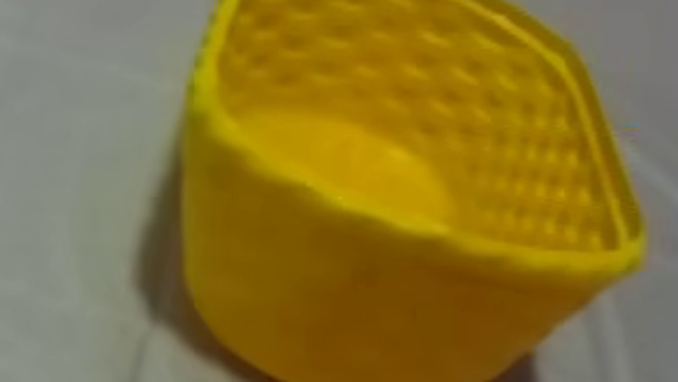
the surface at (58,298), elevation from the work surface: 0.000 m.
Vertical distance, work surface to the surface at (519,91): 0.069 m.
